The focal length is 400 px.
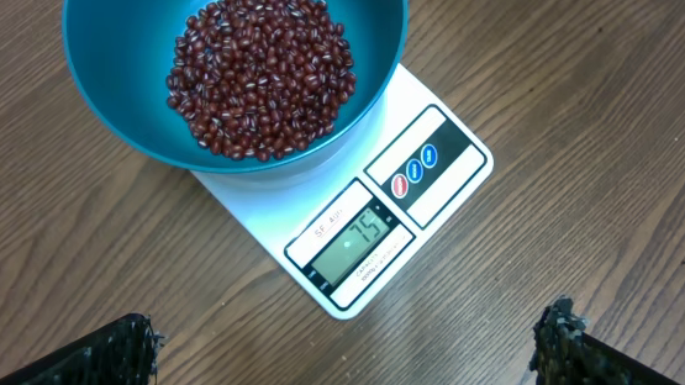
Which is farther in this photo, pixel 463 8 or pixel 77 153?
pixel 463 8

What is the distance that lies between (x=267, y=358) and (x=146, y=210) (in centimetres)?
13.1

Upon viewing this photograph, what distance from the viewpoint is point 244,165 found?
0.786 feet

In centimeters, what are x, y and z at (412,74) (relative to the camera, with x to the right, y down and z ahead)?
(4.9, -8.1, 27.6)

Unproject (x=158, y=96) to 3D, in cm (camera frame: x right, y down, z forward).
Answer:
(-11.1, -5.8, 24.5)

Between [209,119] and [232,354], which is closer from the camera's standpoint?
[209,119]

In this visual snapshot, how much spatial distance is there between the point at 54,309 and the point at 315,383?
18.1 cm

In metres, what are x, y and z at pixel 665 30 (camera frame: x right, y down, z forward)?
(0.252, -0.127, 0.306)

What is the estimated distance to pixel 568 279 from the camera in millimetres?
270

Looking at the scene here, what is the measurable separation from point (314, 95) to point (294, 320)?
5.76 inches

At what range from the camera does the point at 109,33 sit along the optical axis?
22.0 cm

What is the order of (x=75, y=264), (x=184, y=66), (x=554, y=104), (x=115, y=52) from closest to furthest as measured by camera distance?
(x=115, y=52), (x=184, y=66), (x=75, y=264), (x=554, y=104)

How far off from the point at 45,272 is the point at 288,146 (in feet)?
0.629

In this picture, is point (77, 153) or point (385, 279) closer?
point (385, 279)

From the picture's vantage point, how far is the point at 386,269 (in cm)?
25.7

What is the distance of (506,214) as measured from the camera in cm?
27.9

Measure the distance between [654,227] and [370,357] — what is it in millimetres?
219

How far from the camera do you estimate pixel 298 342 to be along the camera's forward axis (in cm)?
26.3

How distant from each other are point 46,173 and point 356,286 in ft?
0.767

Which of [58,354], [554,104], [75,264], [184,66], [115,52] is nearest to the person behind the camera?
[58,354]

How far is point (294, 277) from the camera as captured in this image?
253 millimetres

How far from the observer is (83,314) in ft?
0.878

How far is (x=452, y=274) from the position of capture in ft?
0.891
